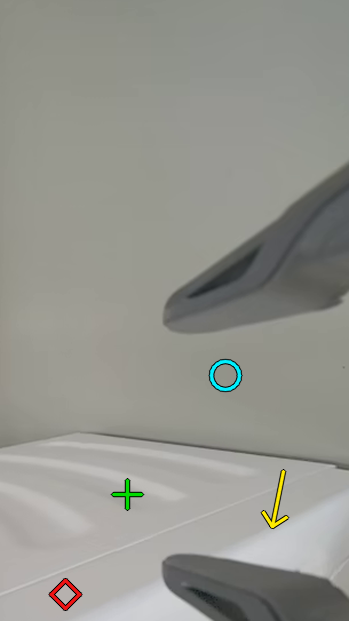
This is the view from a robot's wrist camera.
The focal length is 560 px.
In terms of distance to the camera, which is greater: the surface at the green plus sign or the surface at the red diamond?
The surface at the green plus sign

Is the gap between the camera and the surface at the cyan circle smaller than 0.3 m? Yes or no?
No

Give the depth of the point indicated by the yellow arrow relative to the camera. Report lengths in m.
0.360 m

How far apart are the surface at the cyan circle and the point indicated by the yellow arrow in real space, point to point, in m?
0.276 m

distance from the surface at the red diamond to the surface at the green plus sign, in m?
0.186 m

